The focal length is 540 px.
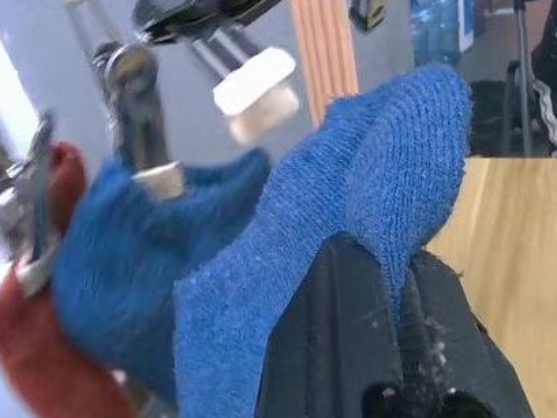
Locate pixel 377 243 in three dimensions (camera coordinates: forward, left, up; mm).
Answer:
(87, -16, -6)

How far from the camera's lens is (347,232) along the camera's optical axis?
0.095 metres

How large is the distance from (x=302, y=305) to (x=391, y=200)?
0.026 metres

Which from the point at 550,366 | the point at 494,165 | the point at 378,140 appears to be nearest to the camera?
the point at 378,140

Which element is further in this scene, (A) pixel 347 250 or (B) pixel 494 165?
(B) pixel 494 165

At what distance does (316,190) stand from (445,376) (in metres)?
0.054

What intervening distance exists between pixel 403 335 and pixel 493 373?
1.3cm

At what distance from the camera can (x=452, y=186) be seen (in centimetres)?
9.0

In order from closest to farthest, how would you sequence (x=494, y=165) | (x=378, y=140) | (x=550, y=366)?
(x=378, y=140)
(x=550, y=366)
(x=494, y=165)

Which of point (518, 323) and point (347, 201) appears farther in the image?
point (518, 323)

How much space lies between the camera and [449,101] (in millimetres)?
95

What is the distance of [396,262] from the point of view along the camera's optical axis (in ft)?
0.275

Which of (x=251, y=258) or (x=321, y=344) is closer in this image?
(x=321, y=344)

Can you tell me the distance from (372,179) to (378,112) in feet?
0.073

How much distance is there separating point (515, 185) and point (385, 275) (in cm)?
43.2

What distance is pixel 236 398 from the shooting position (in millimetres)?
105

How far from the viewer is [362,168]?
9.8 centimetres

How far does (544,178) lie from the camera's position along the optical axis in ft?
1.495

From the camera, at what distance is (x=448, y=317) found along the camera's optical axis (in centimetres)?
7.1

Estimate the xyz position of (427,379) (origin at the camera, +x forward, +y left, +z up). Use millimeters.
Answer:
(63, -18, -21)

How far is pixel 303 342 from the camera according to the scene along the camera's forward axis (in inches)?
2.69

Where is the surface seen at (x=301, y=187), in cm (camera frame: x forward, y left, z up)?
(11.1, -0.5, 0.4)
